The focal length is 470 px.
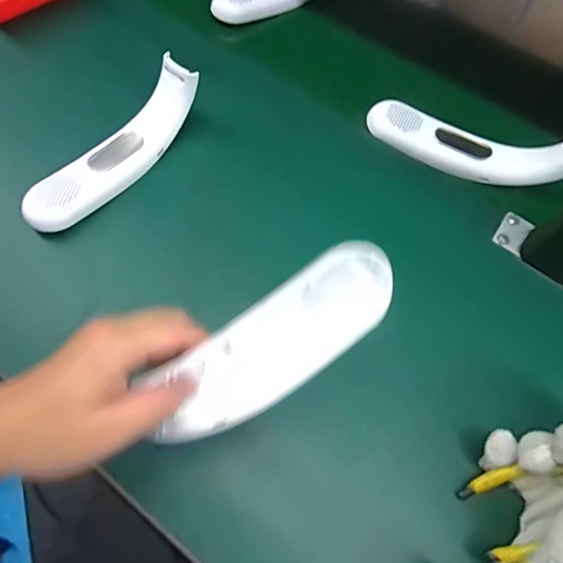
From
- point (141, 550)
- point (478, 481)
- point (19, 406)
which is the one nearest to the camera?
point (19, 406)

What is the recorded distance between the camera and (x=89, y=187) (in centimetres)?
40.0

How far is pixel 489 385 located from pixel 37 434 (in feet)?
1.118

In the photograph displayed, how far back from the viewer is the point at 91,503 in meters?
0.509

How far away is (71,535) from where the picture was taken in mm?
486

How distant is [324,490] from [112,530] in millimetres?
246

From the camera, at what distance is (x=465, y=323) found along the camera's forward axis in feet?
1.419

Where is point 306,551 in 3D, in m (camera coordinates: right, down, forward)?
(0.019, 0.216, 0.405)

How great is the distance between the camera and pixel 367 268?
0.277 m

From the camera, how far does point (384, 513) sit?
39.9cm

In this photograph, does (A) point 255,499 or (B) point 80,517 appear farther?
(B) point 80,517

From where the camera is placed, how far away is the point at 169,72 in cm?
42.3

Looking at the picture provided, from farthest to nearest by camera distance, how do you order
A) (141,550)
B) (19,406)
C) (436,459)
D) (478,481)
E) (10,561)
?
(141,550) → (10,561) → (436,459) → (478,481) → (19,406)

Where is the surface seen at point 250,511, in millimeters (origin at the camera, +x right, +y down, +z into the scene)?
(-28, 198, 429)

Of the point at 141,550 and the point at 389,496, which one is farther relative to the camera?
the point at 141,550

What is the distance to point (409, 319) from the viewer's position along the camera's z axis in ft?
1.472

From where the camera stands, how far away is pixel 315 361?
284 mm

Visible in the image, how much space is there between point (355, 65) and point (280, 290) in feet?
1.334

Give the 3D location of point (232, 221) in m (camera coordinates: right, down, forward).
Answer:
(-0.080, -0.100, 0.752)

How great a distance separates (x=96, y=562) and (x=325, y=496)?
9.90 inches

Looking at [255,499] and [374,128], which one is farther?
[374,128]

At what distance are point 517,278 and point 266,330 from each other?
26.9cm

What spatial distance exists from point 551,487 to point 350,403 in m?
0.160
